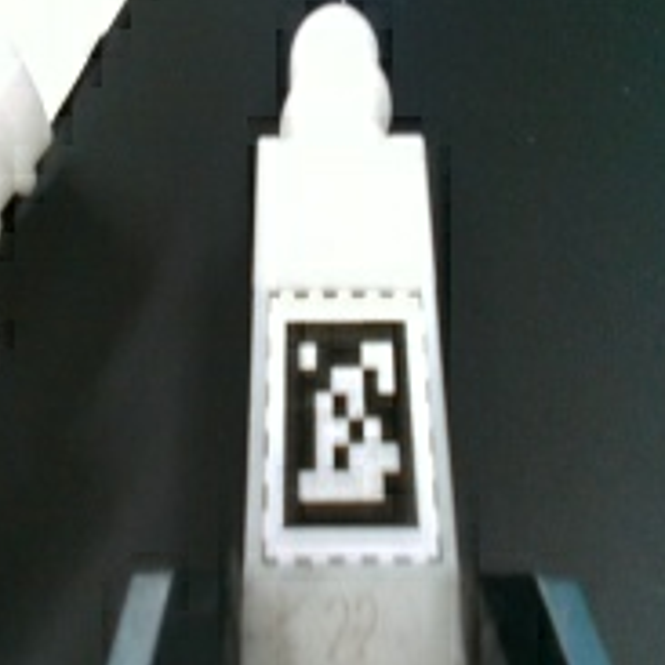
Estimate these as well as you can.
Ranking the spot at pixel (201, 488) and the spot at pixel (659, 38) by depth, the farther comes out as the spot at pixel (659, 38).
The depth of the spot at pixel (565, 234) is 13.8 cm.
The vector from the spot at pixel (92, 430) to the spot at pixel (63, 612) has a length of 2.2 cm.
